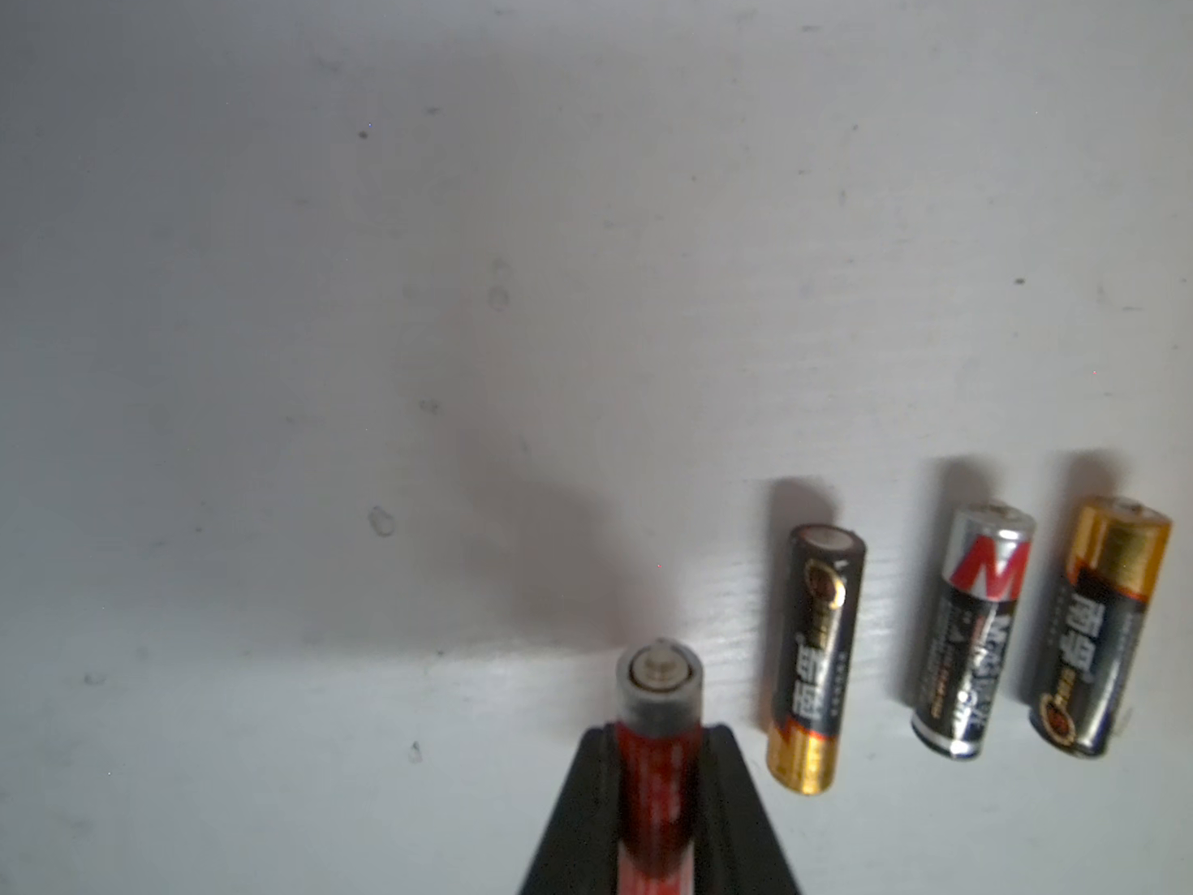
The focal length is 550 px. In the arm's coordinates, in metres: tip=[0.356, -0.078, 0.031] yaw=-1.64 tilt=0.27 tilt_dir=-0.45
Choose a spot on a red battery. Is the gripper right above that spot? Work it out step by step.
Red battery: at (659, 690)
Spot straight below the gripper: (661, 748)
Gap right in the image: about -0.001 m
Gap up in the image: about 0.019 m
Image right, in the arm's axes = (cos(yaw), sin(yaw)) = (cos(-1.64), sin(-1.64)) = (-0.069, -0.998)
Image up, in the arm's axes = (-sin(yaw), cos(yaw)) = (0.998, -0.069)
Move = gap right * image right + gap up * image up = -0.001 * (-0.069, -0.998) + 0.019 * (0.998, -0.069) = (0.019, 0.000) m
Goal = tip + move = (0.356, -0.078) + (0.019, 0.000) = (0.375, -0.078) m
Length of the move = sqrt(0.019^2 + 0.000^2) = 0.019 m
Lined up (within 0.02 m)? 0.019 < 0.02, so yes
